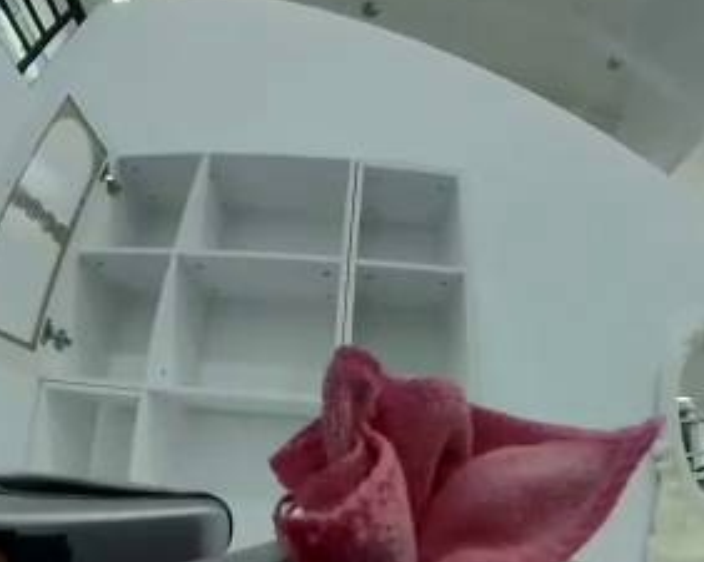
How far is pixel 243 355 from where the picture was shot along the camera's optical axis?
0.928 meters

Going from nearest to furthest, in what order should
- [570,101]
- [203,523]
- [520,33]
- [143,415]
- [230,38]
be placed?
[203,523] < [143,415] < [230,38] < [520,33] < [570,101]

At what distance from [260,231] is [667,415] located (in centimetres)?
135.4

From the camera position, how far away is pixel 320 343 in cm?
94.9

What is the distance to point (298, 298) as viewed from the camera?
96.7 cm

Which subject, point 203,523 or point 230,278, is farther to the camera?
point 230,278

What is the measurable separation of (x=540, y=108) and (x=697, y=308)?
104.1 centimetres

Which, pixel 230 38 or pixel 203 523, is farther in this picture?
pixel 230 38

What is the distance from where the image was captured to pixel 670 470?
79.4 centimetres

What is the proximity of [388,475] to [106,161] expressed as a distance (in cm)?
110.5

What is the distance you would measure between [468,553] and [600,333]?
47.54 inches

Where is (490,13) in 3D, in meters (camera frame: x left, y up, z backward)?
(-1.385, 2.927, -3.600)

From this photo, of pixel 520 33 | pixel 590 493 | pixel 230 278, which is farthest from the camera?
pixel 520 33

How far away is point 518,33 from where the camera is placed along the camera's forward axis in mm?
3717

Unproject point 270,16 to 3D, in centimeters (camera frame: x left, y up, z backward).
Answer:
(39.4, 125.3, -165.9)

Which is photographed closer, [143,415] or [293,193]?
[143,415]

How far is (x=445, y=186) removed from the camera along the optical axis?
97.6cm

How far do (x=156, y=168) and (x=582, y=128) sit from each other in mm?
1630

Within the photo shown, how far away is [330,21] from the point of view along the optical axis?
1.657 metres

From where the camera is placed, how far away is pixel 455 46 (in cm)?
395.5

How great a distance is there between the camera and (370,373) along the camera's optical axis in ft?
0.330

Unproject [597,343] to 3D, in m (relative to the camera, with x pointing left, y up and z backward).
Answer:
(-0.751, -0.169, -1.001)

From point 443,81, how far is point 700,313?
1.363 m
